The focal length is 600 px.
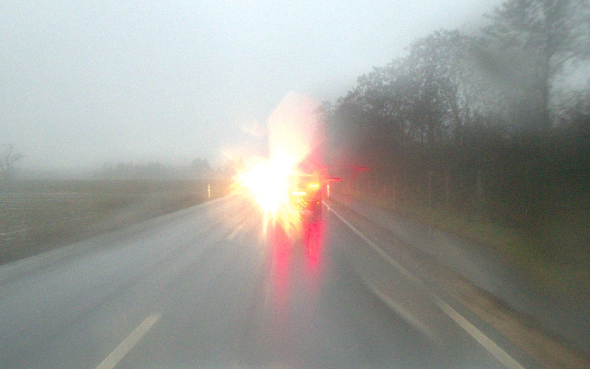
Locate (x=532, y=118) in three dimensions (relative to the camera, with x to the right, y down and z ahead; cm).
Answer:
(975, -259, 2460)

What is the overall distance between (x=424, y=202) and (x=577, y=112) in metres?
14.6

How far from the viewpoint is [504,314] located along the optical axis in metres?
7.54

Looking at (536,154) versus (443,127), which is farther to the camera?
(443,127)

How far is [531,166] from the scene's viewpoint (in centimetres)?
1990

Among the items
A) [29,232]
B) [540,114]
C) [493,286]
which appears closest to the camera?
[493,286]

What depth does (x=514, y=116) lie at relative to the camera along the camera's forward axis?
2496cm

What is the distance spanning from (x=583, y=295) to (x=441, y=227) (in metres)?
11.9

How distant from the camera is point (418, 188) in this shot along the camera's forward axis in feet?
116

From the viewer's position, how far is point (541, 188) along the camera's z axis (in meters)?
18.7

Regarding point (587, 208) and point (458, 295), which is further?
point (587, 208)

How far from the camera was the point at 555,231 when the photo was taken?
1703 centimetres

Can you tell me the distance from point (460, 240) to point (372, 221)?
4.03 m

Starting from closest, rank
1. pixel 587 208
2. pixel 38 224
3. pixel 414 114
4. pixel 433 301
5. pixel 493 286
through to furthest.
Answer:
pixel 433 301 < pixel 493 286 < pixel 587 208 < pixel 38 224 < pixel 414 114

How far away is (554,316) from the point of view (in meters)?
7.73

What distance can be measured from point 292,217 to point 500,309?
46.8 feet

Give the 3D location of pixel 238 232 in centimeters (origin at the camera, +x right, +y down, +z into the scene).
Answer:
(-153, 124, 1647)

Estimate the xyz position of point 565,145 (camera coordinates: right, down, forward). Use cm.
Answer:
(832, -113, 1848)

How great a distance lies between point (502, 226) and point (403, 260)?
10.5 m

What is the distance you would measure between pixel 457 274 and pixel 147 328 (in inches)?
249

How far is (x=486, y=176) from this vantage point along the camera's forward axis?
2339 centimetres

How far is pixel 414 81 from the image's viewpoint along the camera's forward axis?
3806 centimetres
